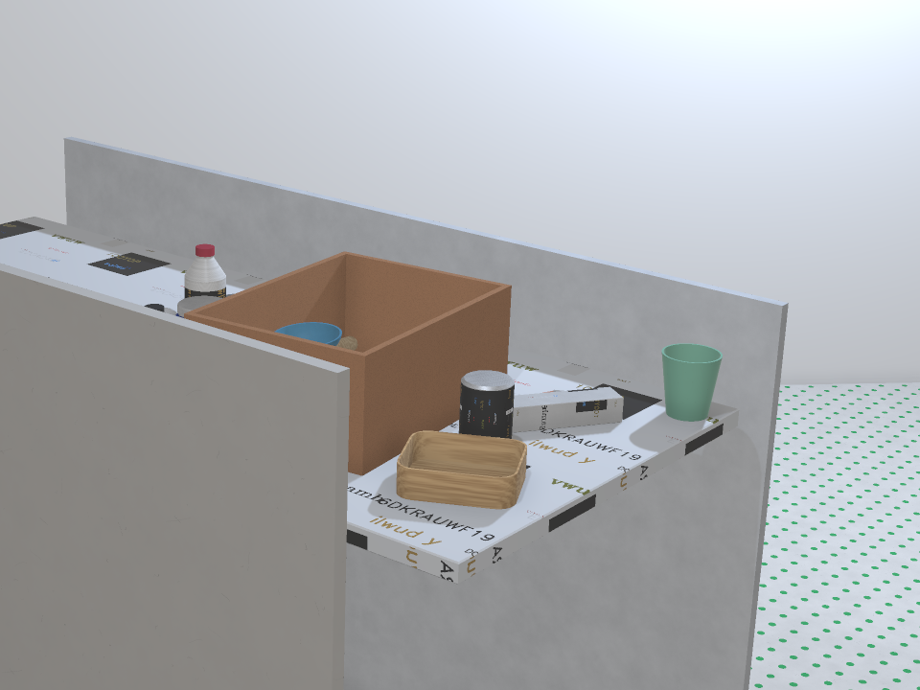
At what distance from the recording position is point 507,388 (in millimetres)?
2412

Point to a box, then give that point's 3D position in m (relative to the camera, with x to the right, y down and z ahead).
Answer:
[566,409], at (0.154, 0.093, 2.562)

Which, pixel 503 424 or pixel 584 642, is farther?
pixel 584 642

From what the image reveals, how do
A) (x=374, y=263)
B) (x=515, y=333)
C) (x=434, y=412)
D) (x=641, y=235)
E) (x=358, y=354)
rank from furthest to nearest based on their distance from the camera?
(x=641, y=235), (x=515, y=333), (x=374, y=263), (x=434, y=412), (x=358, y=354)

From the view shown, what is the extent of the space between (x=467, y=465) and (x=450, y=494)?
0.422ft

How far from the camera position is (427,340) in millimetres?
2459

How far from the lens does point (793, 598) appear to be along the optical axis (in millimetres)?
3935

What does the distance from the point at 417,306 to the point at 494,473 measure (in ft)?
1.407

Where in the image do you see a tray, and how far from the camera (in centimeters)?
(462, 470), 240.0 centimeters

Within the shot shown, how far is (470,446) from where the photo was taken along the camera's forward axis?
2415mm

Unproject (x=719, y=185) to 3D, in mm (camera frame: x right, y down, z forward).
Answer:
(735, -453, 5031)

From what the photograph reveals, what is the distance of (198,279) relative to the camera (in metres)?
2.804

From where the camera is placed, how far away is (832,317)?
522.0cm

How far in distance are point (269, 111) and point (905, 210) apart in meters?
1.857

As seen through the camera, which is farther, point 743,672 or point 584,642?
point 584,642

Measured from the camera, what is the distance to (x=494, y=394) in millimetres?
2403

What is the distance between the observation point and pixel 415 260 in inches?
122.44

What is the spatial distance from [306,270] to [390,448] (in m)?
0.388

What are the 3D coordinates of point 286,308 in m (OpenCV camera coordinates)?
(-0.261, -0.055, 2.659)
